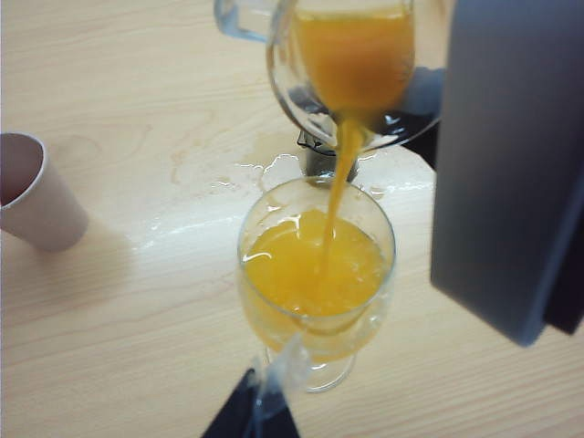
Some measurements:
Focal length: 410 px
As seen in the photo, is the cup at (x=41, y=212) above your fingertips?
Yes.

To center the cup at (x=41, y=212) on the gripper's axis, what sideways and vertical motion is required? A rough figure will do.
Move 8 inches to the left and 3 inches down.

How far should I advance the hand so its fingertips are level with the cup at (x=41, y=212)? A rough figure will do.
I'd say 9 inches.

